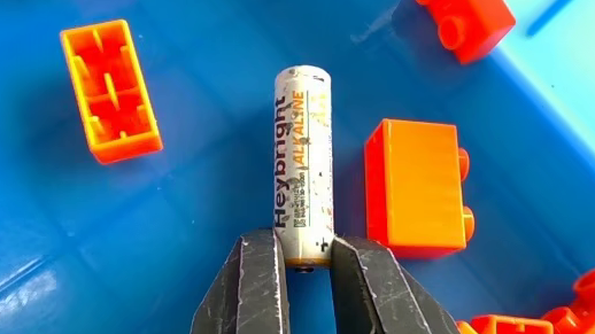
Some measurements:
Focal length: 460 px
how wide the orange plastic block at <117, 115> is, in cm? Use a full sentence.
Edge to edge, the orange plastic block at <117, 115> spans 1.7 centimetres.
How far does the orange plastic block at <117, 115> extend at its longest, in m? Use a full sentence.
The length of the orange plastic block at <117, 115> is about 0.034 metres.
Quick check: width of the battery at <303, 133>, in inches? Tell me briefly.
Edge to edge, the battery at <303, 133> spans 0.5 inches.
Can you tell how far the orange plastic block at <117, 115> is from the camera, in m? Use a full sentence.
In camera coordinates, the orange plastic block at <117, 115> has a depth of 0.118 metres.
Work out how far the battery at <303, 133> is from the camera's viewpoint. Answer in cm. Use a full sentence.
The z-distance from the camera to the battery at <303, 133> is 11.3 centimetres.
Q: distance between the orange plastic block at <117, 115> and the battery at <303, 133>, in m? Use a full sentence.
The real-world distance between the orange plastic block at <117, 115> and the battery at <303, 133> is approximately 0.049 metres.
